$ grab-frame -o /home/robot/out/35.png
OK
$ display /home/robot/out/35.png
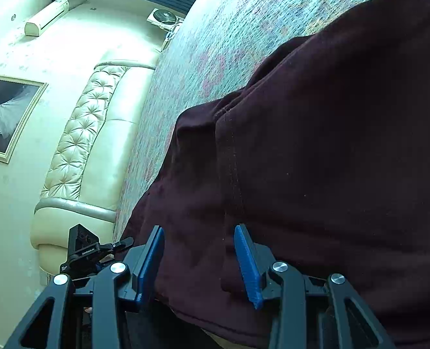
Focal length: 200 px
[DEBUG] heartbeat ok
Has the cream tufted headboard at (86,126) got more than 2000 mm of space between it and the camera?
No
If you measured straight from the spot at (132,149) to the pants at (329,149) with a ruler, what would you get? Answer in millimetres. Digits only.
1177
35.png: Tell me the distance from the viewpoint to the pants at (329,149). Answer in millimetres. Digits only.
82
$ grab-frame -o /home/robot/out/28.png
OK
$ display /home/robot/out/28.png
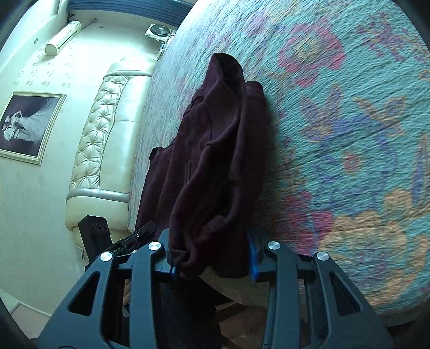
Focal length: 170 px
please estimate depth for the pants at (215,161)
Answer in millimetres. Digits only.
100
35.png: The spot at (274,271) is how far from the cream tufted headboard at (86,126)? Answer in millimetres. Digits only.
1386
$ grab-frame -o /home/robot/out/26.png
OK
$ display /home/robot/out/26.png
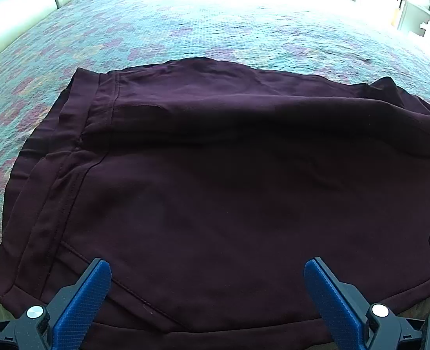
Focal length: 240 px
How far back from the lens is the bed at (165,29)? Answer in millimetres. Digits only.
420
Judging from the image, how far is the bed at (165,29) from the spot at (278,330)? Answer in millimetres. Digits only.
514
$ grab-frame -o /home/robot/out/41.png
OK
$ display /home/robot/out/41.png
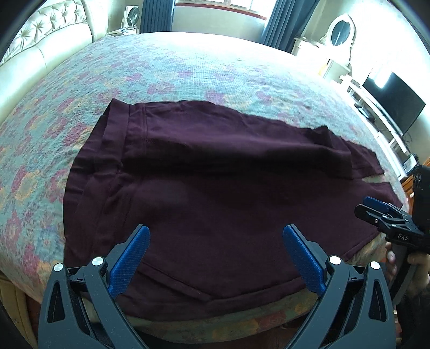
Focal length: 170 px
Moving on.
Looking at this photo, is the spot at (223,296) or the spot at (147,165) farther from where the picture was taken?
spot at (147,165)
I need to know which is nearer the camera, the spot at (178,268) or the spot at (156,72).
spot at (178,268)
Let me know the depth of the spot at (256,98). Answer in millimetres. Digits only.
319
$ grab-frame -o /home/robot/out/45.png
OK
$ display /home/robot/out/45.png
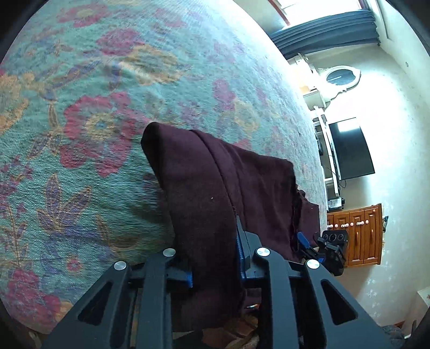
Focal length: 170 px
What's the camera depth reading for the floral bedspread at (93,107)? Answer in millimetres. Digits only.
83
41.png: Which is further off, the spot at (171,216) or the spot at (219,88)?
spot at (219,88)
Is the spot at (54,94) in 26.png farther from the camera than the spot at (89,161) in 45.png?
Yes
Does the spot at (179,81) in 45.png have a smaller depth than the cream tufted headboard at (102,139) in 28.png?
Yes
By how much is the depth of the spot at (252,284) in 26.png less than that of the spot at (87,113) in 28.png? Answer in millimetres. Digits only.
1041
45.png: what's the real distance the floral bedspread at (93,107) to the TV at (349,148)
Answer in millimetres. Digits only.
2373
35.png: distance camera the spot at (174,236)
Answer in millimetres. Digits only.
195
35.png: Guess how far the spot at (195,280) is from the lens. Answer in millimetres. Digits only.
147
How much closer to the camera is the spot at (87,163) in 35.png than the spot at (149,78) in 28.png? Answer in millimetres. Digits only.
379
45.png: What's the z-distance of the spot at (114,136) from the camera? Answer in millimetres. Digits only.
96
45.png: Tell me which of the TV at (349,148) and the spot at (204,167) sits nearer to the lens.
spot at (204,167)
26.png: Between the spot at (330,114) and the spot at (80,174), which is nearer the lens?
spot at (80,174)
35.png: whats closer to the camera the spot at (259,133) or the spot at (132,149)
spot at (259,133)
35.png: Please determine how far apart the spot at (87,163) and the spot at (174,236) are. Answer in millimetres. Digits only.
1061
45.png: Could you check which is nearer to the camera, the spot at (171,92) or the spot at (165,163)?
spot at (165,163)
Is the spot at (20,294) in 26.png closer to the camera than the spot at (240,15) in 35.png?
Yes
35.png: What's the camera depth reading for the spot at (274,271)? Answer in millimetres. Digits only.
71
